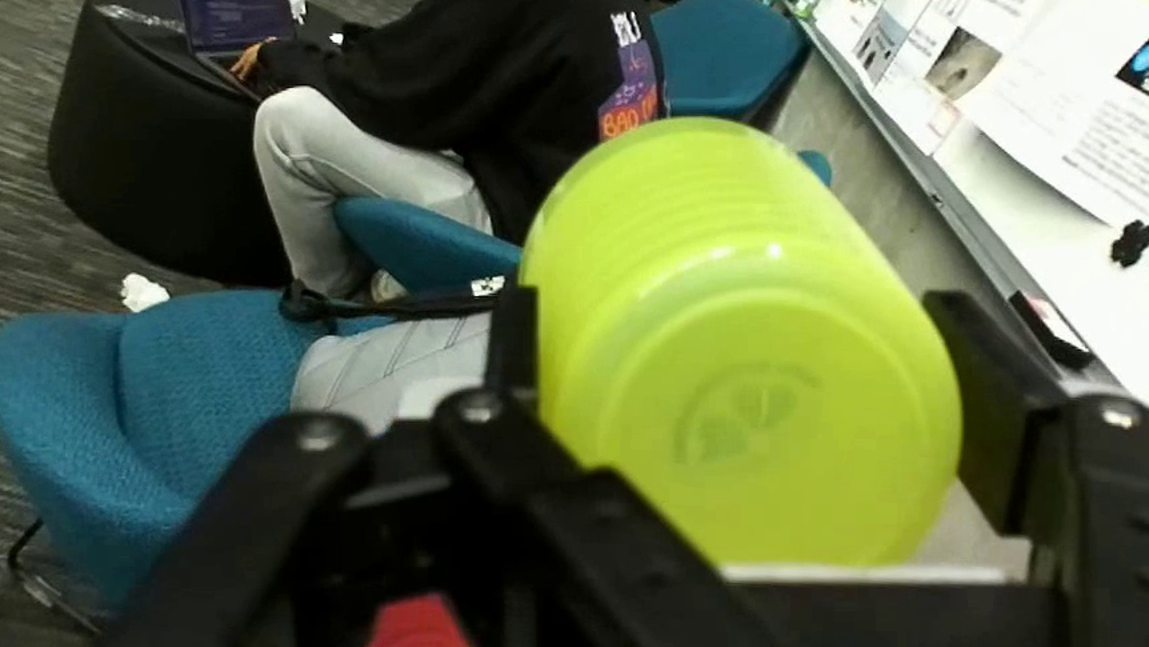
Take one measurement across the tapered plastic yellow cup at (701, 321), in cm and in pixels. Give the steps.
Real size ≈ 8.9 cm
Edge pixels: (562, 182), (919, 539)
Apparent size = √((919 − 562)² + (539 − 182)²) = 505 px
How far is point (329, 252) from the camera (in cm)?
155.6
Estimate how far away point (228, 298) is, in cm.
120.3
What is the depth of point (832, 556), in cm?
14.8
